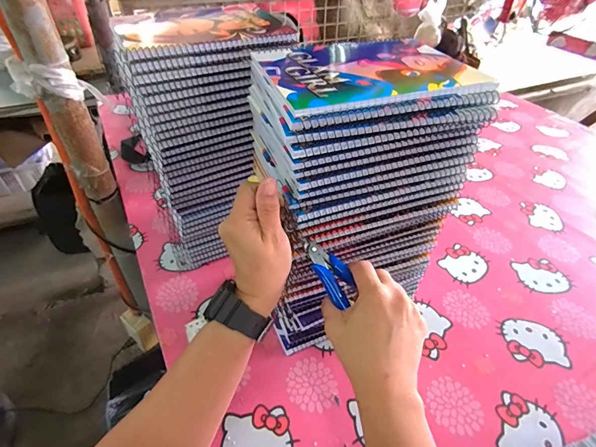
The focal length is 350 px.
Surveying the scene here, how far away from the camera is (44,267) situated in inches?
63.31

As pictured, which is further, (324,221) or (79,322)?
(79,322)

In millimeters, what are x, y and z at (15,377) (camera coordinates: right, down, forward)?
(-1019, 555, 1279)

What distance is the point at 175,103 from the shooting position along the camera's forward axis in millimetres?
399

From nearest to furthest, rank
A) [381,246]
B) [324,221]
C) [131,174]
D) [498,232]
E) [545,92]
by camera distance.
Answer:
[324,221], [381,246], [498,232], [131,174], [545,92]

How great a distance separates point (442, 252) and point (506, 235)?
0.144m

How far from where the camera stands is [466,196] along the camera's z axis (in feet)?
2.431

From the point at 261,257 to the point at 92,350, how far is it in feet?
4.591

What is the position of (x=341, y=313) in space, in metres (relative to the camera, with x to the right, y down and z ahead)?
(0.037, 0.077, 0.300)

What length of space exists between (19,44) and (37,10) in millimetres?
60

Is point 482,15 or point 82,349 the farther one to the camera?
point 482,15

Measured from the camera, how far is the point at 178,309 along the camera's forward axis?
52.9 centimetres

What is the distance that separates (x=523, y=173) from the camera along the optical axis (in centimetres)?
80.9

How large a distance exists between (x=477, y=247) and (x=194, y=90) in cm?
53.5

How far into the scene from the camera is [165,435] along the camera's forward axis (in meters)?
0.280

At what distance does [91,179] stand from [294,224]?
20.68 inches

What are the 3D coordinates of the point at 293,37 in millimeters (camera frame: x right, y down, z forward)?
(-5, -227, 420)

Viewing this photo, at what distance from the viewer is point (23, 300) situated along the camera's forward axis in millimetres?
1501

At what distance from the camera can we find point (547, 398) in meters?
0.442

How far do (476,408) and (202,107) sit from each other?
49.7 cm

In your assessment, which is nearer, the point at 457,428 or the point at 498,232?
the point at 457,428

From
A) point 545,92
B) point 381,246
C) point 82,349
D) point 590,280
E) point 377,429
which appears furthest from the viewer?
point 545,92

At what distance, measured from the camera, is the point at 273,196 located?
298 millimetres
